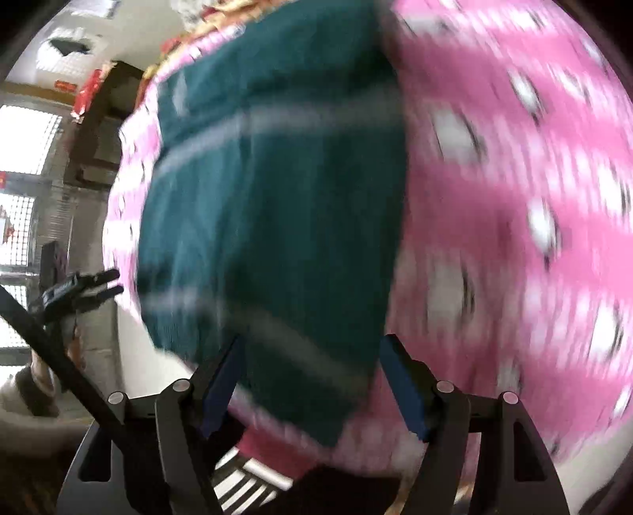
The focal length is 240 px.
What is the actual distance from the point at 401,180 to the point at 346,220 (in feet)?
0.183

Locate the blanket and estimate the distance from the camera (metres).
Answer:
[514,197], 0.146 metres

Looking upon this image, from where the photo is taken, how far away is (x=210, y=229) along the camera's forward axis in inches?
10.46

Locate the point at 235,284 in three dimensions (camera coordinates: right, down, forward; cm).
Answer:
(-7.9, 1.2, 24.1)

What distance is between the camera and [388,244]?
176 mm

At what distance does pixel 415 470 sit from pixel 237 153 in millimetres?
394

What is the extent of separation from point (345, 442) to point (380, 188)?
0.774 ft

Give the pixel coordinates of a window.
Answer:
[23,201]

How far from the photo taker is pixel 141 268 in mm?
342

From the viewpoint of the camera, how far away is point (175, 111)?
28.7cm

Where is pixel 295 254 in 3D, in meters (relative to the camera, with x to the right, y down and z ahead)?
(-0.014, -0.016, 0.213)

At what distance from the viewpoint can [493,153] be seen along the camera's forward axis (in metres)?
0.145

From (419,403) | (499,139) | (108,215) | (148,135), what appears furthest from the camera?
(108,215)

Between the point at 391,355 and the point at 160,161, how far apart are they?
434 millimetres

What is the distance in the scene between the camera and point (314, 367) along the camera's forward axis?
20.1cm

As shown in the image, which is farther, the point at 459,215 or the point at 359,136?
the point at 359,136

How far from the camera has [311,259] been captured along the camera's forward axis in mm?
206

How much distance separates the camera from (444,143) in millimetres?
157
